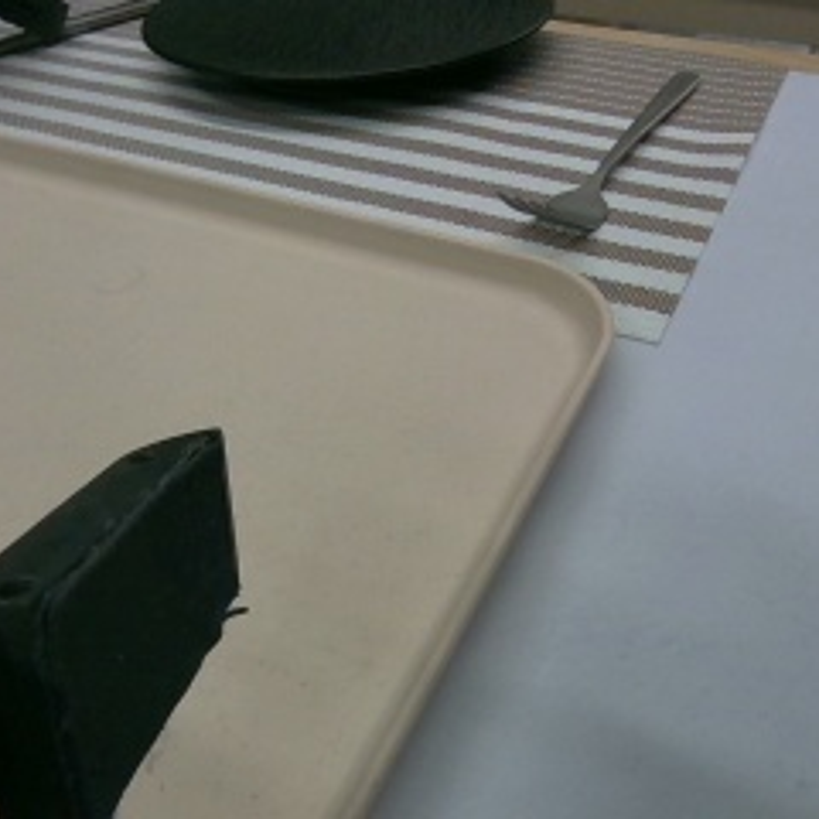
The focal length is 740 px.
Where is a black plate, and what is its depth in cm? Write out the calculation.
Pixel: (264, 42)
Edges: (148, 42), (513, 42)
Apparent size = 513 - 148 = 365 px
Physical size ~ 17.3 cm
Distance from the camera = focal length * physical size / apparent size = 740 * 17.3 / 365 = 35.1 cm
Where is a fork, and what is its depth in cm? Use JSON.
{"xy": [575, 209], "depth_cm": 26.6}
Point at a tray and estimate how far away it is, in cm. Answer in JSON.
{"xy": [46, 305], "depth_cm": 22.6}
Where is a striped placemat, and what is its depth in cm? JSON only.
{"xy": [407, 155], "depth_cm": 30.3}
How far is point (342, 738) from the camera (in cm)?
13.1
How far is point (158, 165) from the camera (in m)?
0.299
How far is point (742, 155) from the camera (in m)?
0.300
